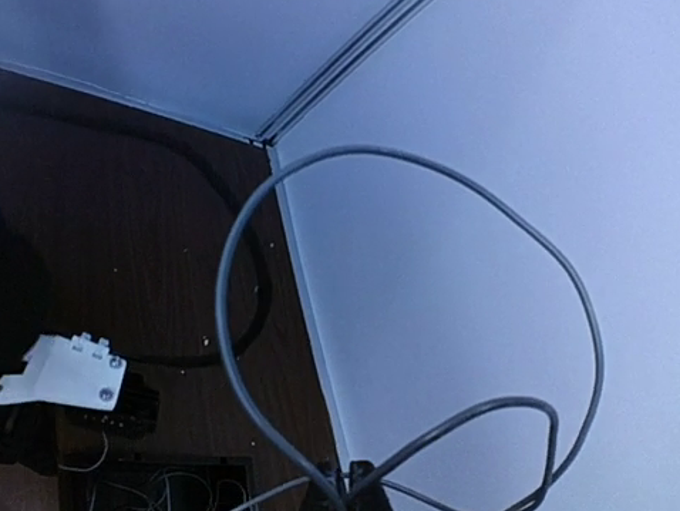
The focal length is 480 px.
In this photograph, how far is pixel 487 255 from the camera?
0.566 meters

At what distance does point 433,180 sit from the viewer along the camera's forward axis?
2.076 ft

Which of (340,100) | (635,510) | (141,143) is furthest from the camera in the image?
(340,100)

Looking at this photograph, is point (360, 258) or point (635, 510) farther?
point (360, 258)

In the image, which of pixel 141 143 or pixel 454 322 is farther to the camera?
pixel 141 143

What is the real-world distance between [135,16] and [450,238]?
0.528 metres

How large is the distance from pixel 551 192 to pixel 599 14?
0.235 metres

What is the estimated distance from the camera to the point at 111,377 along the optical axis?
0.240 metres

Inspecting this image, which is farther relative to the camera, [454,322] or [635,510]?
[454,322]

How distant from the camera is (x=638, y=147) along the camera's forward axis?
446mm

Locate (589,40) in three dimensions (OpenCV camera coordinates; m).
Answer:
(0.303, -0.255, 0.488)

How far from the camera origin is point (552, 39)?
20.62 inches

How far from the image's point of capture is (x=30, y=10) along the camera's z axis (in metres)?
0.499

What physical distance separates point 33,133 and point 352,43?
1.670 ft

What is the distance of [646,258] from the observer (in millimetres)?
432

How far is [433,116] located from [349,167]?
0.163 m

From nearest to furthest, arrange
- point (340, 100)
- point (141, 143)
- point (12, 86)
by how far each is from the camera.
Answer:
point (12, 86) < point (141, 143) < point (340, 100)

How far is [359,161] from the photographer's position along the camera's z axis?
73.1 centimetres

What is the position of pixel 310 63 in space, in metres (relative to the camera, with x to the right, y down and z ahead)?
(-0.049, -0.321, 0.764)

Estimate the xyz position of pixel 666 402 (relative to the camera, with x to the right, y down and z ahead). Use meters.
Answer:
(0.328, 0.152, 0.396)

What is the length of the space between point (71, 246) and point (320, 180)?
0.415 metres

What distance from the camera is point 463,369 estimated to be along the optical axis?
1.860 ft

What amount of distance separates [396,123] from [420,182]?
0.353ft
